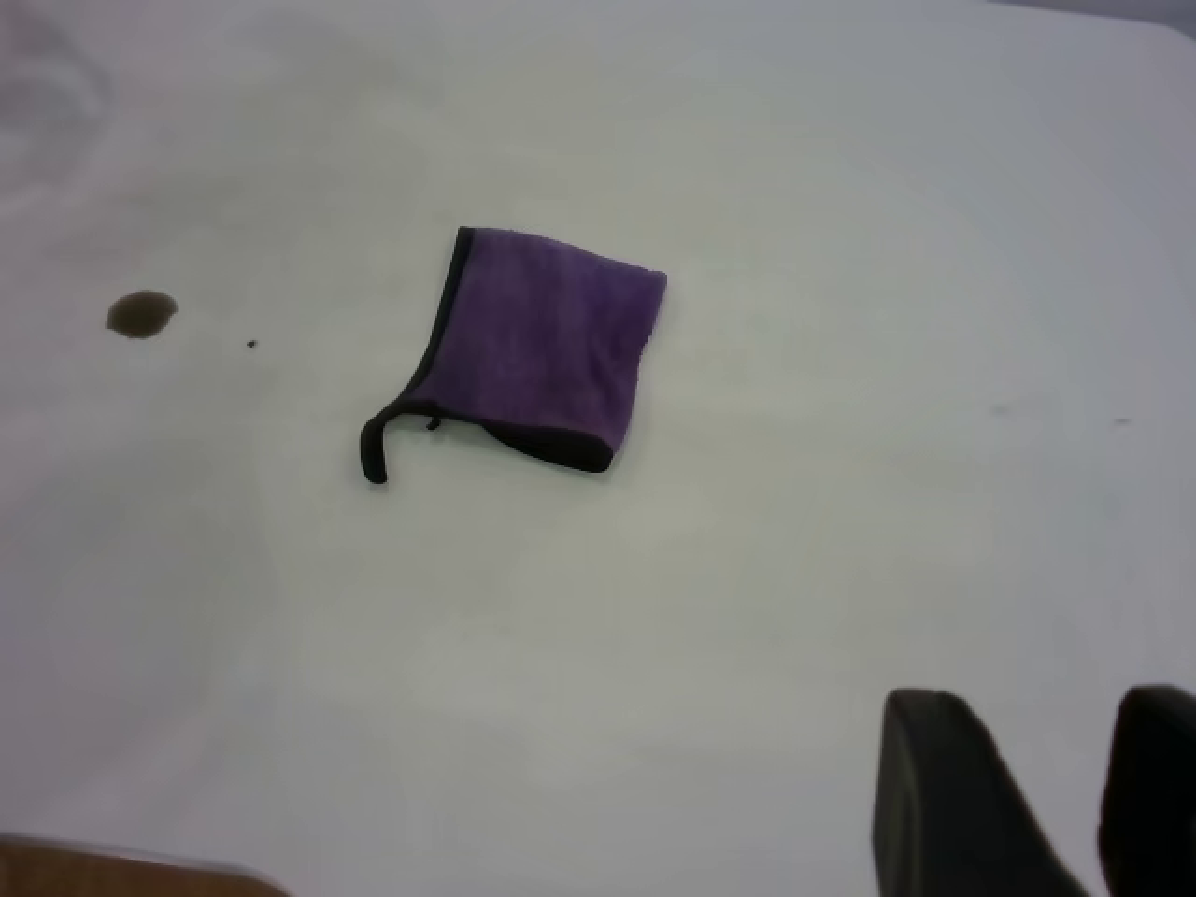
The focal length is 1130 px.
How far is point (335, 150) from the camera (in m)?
0.64
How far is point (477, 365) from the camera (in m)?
0.56
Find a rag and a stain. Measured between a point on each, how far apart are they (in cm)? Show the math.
Rag: pixel (542, 350), depth ≈ 56.7 cm
Stain: pixel (141, 316), depth ≈ 57.9 cm
Offset across the image ≈ 20.4 cm
Depth offset = 57.9 − 56.7 = 1.2 cm
Distance = √(offset across the image² + depth offset²) = √(20.4² + 1.2²) = 20.4 cm
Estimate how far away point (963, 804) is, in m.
0.10
